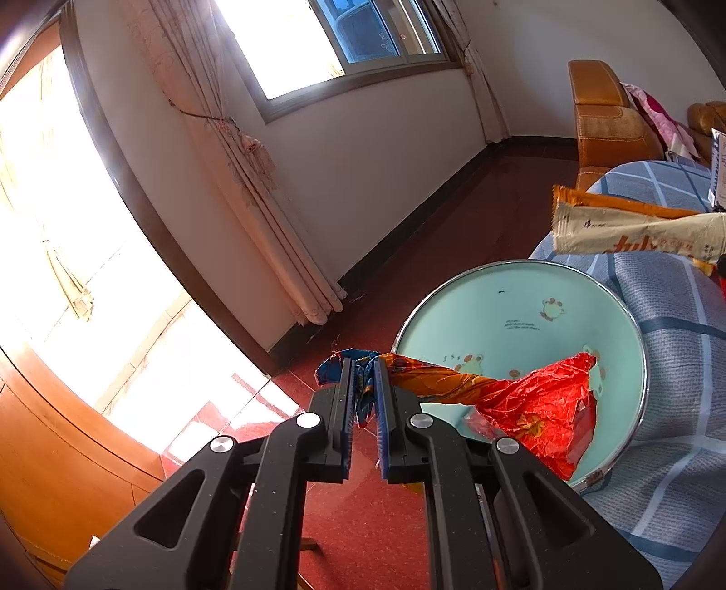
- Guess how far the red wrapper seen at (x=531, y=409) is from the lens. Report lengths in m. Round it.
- ~0.09 m
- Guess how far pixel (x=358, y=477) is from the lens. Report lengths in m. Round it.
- ~0.70 m
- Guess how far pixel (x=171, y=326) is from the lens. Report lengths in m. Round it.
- ~2.09 m
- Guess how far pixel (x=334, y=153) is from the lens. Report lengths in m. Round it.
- ~1.11 m
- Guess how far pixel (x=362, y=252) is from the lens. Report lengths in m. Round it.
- ~1.36 m
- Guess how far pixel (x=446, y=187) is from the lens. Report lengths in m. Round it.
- ~1.73 m
